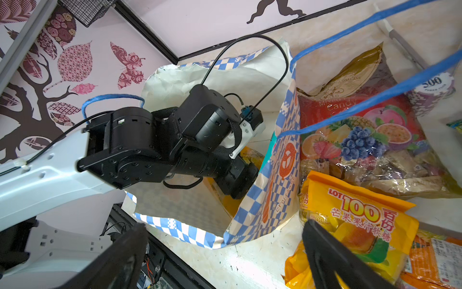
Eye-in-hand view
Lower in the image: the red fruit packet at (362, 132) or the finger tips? The finger tips.
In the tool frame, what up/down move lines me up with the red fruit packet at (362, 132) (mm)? 27 mm down.
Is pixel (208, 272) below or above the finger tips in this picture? Below.
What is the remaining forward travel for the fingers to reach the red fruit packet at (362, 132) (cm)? 17.6 cm.
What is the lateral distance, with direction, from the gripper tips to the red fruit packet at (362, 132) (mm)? 230 mm to the right.
